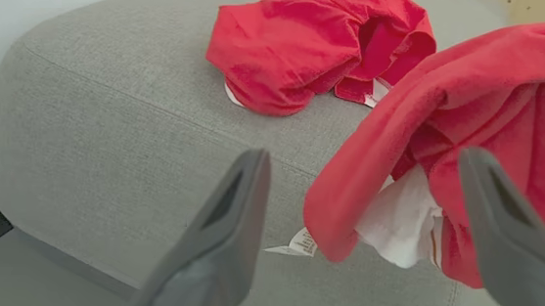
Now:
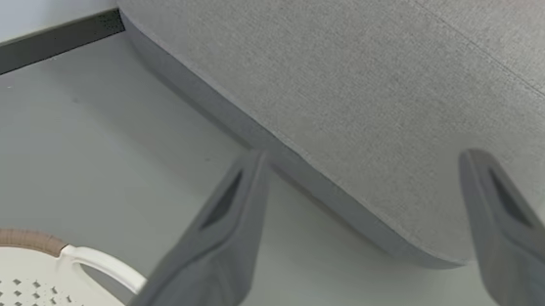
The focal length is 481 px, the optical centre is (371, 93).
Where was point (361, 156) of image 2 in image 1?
out of view
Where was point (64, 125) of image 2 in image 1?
out of view
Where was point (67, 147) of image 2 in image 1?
out of view
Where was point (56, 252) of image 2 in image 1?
out of view
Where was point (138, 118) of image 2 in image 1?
out of view
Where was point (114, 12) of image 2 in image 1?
out of view
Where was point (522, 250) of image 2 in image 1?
on the gripper
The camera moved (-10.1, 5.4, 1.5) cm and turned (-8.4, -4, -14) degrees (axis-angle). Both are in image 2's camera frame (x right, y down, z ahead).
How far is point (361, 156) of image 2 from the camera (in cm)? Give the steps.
Same point in image 1: out of view, so can't triangulate
Estimated depth ≈ 46.9 cm
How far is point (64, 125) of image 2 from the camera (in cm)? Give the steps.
Same point in image 1: out of view, so can't triangulate
Estimated depth ≈ 52.1 cm
